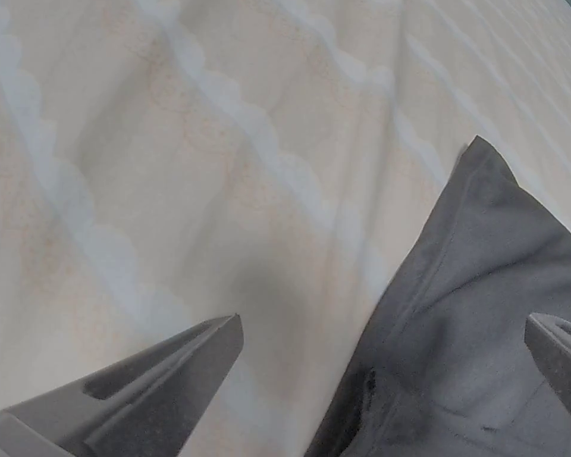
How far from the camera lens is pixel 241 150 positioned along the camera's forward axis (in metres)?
0.14

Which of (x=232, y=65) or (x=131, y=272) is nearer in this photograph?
(x=131, y=272)

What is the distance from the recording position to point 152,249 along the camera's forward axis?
0.12 meters

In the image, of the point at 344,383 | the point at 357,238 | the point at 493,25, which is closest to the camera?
the point at 344,383

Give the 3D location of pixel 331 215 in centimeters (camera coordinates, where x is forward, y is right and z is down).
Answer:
(14.0, 2.0, -0.6)

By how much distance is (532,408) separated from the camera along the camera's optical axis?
0.422 feet

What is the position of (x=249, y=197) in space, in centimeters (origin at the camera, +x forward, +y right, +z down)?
(13.3, -1.5, -1.3)

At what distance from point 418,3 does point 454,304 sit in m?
0.26

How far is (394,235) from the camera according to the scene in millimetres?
145

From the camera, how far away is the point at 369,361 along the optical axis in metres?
0.12

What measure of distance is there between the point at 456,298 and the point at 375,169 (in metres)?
0.08

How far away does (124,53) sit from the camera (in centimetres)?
13.0

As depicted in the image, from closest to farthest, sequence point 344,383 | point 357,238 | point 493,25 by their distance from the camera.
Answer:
point 344,383, point 357,238, point 493,25

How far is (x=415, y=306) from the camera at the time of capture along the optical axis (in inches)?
5.18

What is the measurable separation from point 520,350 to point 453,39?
0.850 feet

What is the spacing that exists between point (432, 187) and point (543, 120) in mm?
206

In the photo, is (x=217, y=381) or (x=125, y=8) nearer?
(x=217, y=381)

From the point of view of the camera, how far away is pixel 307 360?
12.1 centimetres

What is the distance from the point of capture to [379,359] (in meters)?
0.12

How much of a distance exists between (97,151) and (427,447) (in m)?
0.18

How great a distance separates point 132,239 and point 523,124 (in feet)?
0.99

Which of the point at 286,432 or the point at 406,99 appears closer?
the point at 286,432

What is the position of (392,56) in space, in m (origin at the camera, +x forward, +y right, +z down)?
(0.172, 0.066, -0.112)
